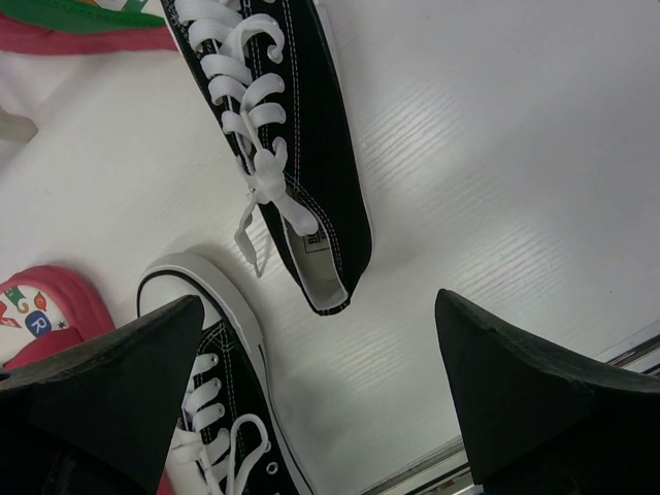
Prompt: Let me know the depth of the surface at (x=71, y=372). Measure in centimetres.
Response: 7.8

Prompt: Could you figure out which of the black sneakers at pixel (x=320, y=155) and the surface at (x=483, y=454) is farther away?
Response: black sneakers at pixel (x=320, y=155)

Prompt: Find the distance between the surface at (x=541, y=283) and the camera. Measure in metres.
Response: 0.281

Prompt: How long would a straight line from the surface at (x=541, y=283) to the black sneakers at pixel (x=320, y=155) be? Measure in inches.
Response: 7.0

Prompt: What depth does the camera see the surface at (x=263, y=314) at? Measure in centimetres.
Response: 31.7

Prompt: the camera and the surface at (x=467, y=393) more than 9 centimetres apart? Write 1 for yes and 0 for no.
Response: 1

